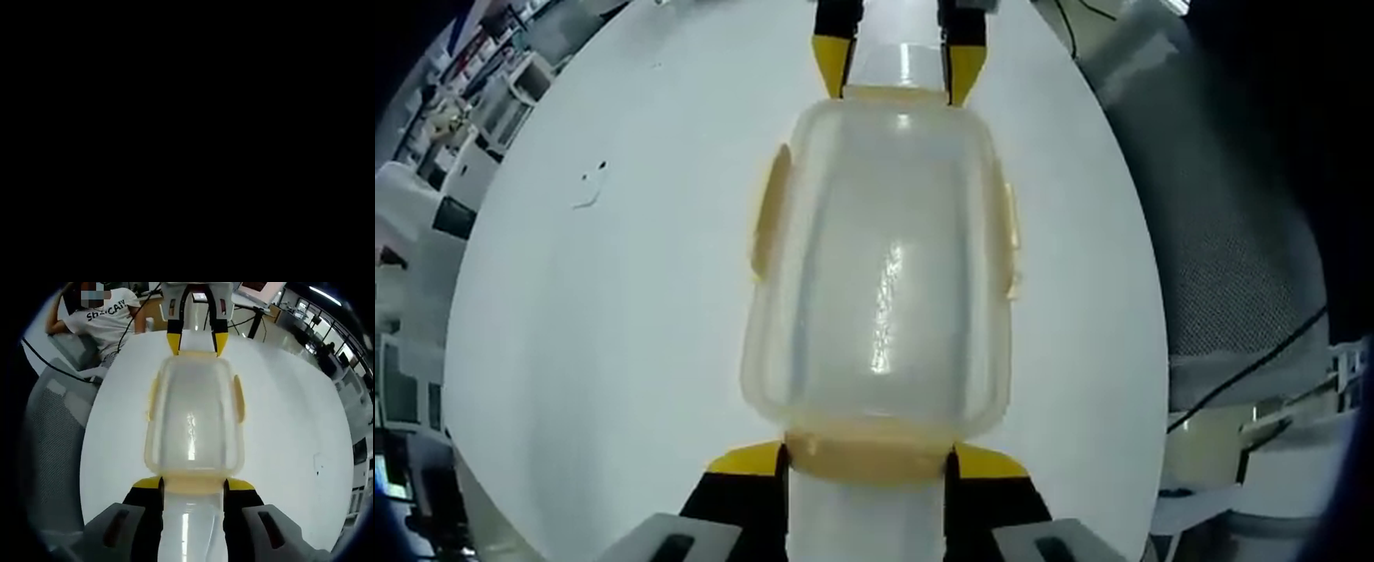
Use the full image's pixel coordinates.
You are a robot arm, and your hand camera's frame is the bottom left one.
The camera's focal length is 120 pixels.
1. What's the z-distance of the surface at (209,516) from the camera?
6.4 in
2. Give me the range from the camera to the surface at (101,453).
7.6 in
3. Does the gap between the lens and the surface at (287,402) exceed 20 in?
Nope
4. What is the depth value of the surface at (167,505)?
6.6 in
